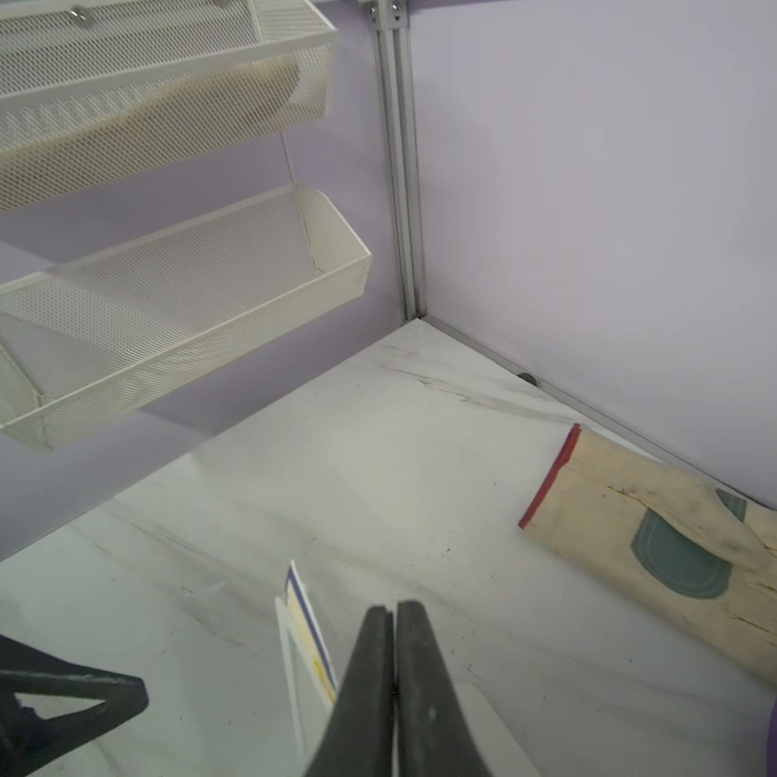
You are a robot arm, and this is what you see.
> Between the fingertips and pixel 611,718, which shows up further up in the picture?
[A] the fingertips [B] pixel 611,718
[A] the fingertips
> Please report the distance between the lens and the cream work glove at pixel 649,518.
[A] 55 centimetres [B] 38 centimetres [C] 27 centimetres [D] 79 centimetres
[B] 38 centimetres
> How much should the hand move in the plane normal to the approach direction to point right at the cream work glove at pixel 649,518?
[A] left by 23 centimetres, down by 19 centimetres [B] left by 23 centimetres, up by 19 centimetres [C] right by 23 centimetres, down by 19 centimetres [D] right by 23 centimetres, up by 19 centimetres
[C] right by 23 centimetres, down by 19 centimetres
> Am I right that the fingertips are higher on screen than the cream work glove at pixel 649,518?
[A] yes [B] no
[B] no
